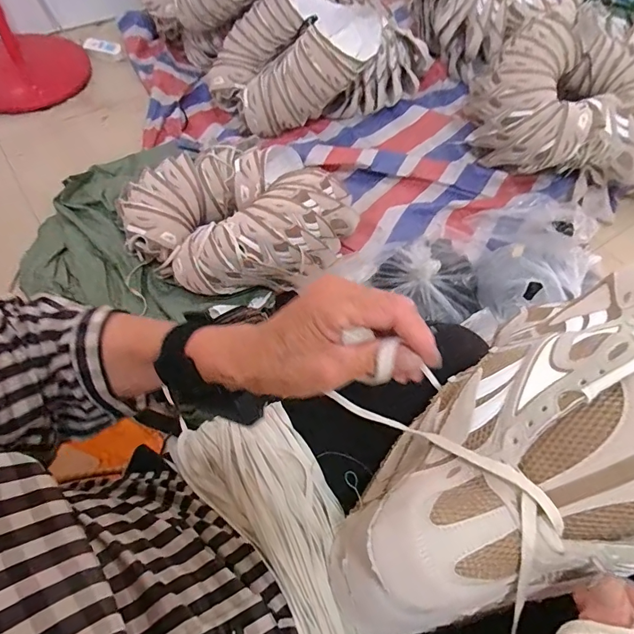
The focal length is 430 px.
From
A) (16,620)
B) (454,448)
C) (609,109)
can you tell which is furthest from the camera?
(609,109)

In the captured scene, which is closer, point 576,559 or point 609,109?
point 576,559

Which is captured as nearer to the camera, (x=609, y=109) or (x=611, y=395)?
(x=611, y=395)

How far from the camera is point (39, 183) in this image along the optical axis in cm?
166.8

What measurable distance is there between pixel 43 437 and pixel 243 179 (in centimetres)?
82.6

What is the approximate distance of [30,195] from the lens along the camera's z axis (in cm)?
169.9

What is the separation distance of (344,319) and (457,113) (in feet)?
4.837

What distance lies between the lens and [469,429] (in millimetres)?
290

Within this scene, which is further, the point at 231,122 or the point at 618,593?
the point at 231,122

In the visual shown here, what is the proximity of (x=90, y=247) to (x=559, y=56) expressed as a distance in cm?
133.8

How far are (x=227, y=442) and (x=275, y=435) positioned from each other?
0.149 feet

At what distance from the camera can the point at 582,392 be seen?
24.4 cm

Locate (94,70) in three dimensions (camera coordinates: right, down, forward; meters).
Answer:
(-0.824, -0.905, 1.585)

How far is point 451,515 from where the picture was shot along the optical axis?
0.808 ft

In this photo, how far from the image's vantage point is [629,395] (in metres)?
0.237

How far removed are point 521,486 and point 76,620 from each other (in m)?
0.241

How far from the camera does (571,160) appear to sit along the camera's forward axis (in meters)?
1.197

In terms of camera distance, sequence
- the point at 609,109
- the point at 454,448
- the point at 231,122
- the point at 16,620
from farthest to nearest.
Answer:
1. the point at 231,122
2. the point at 609,109
3. the point at 454,448
4. the point at 16,620

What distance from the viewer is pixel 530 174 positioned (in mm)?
1255

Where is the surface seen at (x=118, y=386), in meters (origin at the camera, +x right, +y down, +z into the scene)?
(-0.151, 0.053, 0.316)

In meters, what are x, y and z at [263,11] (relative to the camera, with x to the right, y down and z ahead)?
(-0.164, -0.923, 1.332)

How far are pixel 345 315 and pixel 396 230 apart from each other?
3.129 feet

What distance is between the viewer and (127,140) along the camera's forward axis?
1.606 metres
